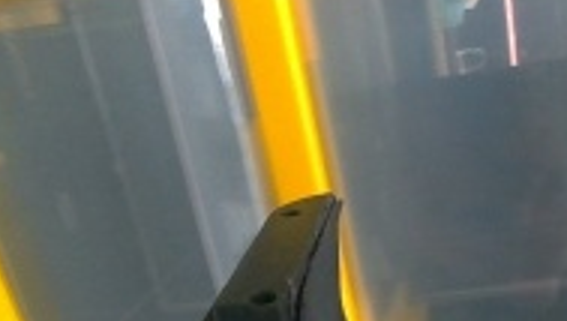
Q: Along the viewing direction, how far away is the spot at (298, 193)? Answer in meters.
A: 0.150
Q: Can you measure the spot at (352, 316) to the spot at (241, 121)? Answer in meters.
A: 0.053
Q: How far does the spot at (151, 247) lie from the point of view of this shot? Answer in meters.
A: 0.169
